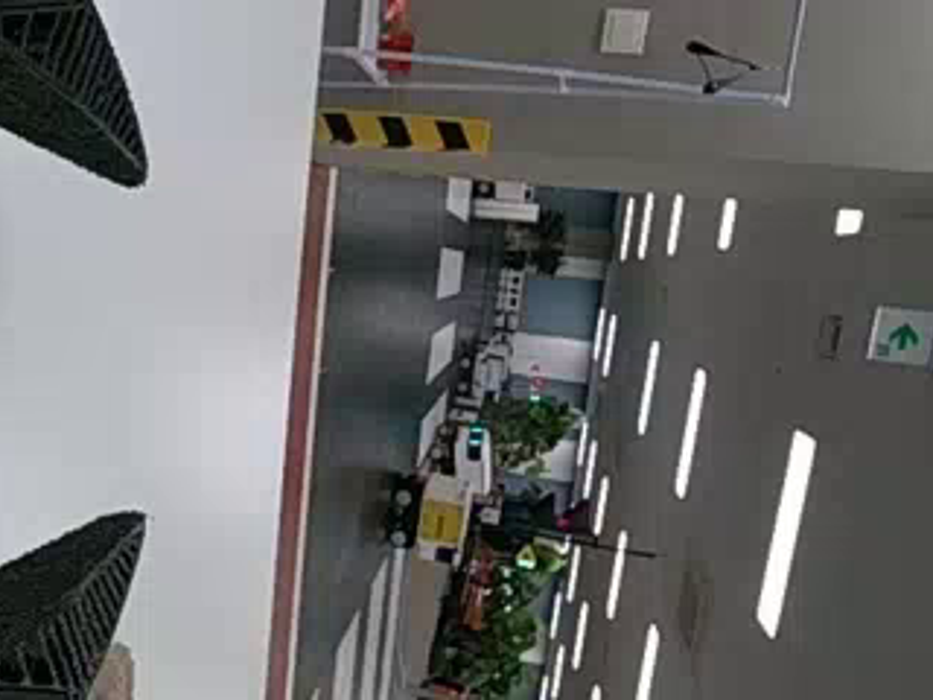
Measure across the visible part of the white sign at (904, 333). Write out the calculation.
True size ≈ 21.6 cm
Edges: (901, 362), (907, 309)
Size in pixels = √((907 - 901)² + (362 - 309)²) = 53 px
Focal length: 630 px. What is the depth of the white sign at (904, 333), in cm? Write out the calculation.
Distance = focal length × true size / size in pixels = 630 × 21.6 / 53 = 256.8 cm
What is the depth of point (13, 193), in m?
0.241
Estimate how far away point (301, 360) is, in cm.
309.3
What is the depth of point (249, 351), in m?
0.466
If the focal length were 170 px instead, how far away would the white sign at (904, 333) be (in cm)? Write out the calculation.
Distance = focal length × true size / size in pixels = 170 × 21.6 / 53 = 69.3 cm
